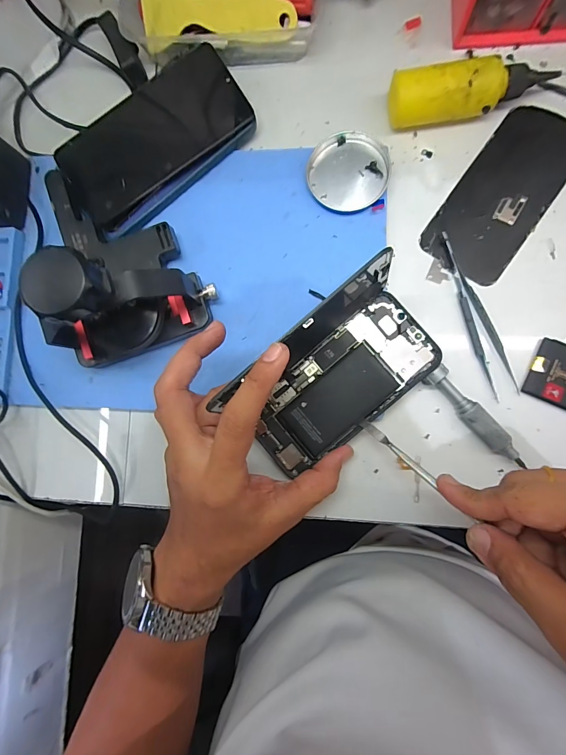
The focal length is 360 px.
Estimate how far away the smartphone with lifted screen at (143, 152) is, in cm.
30.1
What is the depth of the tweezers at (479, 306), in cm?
27.2
